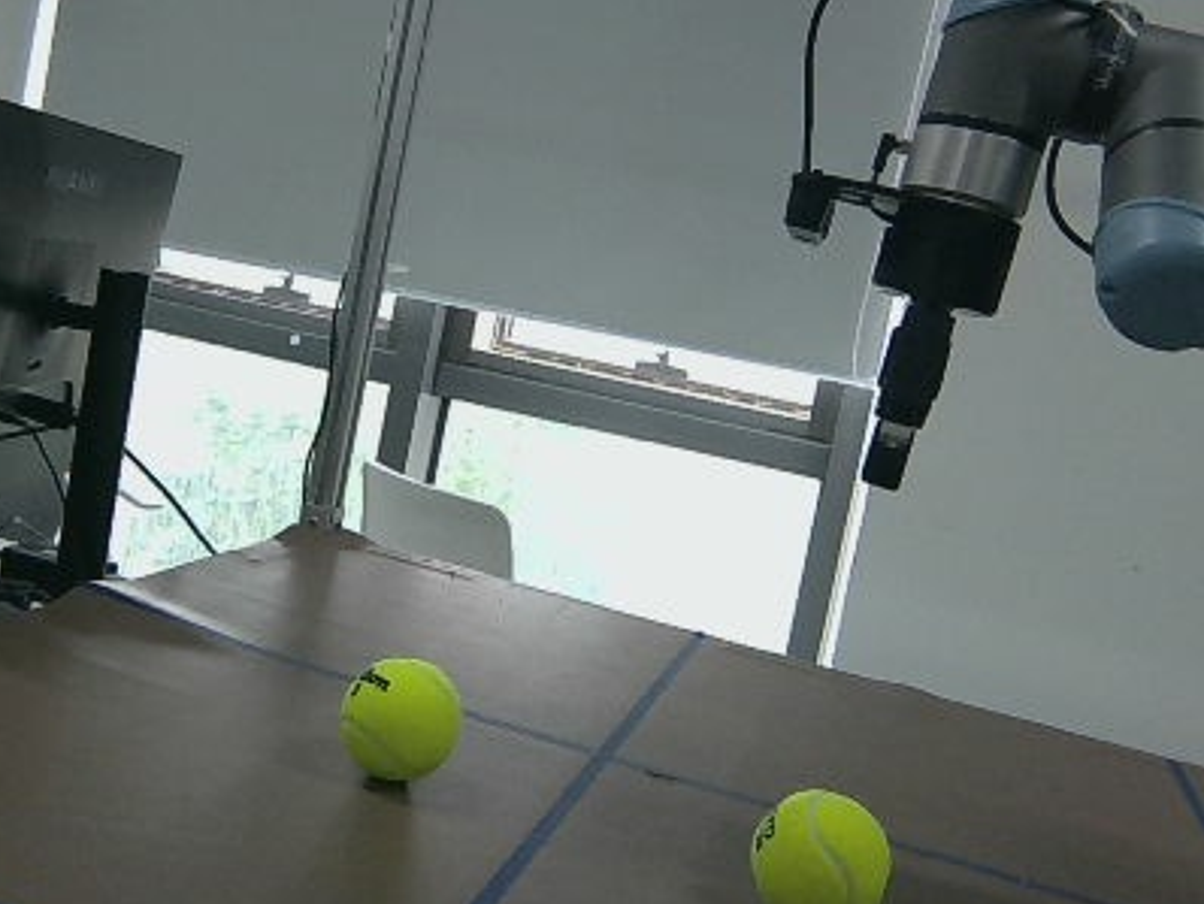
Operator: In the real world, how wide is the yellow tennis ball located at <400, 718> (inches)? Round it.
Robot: ~3 inches
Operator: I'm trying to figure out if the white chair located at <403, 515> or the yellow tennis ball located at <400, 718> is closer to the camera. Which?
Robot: the yellow tennis ball
